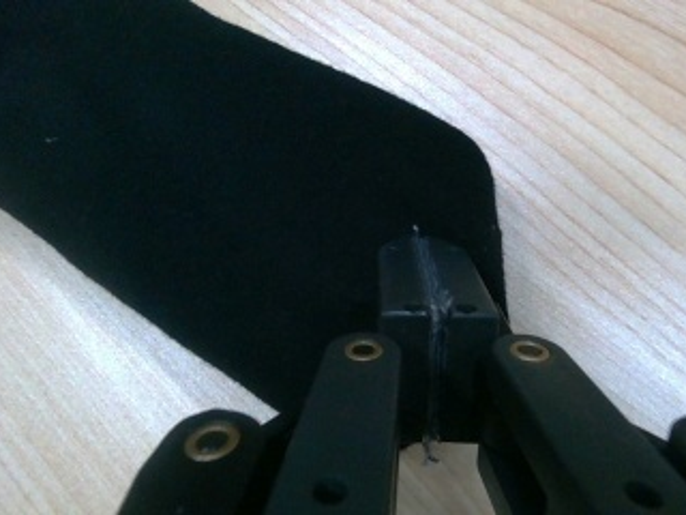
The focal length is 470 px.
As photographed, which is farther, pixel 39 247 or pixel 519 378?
pixel 39 247

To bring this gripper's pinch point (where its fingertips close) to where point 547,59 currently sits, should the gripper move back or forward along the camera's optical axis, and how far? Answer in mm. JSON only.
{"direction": "forward", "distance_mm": 23}

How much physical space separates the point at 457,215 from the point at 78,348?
0.102m

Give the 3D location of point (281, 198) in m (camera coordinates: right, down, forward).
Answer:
(-0.014, -0.014, 0.113)

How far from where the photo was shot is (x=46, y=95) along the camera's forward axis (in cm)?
13.3

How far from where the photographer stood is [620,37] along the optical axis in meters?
0.134

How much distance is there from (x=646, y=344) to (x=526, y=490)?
66 mm

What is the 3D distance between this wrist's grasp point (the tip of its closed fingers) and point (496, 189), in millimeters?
36

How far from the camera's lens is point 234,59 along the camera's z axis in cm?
13.2

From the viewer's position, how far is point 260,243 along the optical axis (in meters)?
0.108

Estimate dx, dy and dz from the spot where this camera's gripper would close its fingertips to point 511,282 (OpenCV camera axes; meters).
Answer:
(0.027, -0.002, 0.003)

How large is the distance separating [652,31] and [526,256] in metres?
0.083

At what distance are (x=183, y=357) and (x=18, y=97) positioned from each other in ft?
0.288

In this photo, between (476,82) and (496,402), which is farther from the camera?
(476,82)

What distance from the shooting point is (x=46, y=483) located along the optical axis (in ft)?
0.376

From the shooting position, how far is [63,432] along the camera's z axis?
11.8 cm

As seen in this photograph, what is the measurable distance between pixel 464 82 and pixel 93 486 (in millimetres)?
144

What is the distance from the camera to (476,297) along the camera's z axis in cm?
8.1

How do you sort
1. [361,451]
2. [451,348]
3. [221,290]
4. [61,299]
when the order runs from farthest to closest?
[61,299]
[221,290]
[451,348]
[361,451]

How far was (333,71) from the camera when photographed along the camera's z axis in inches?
5.11

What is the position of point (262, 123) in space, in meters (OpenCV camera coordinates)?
(-0.021, -0.035, 0.123)

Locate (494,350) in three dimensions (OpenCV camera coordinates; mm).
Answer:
(24, 15, 72)

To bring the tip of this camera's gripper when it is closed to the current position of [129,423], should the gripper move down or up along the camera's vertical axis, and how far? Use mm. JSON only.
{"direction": "down", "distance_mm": 32}

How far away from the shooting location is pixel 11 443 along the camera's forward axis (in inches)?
4.67

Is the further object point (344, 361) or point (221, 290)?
point (221, 290)

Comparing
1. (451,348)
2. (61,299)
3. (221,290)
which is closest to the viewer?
(451,348)
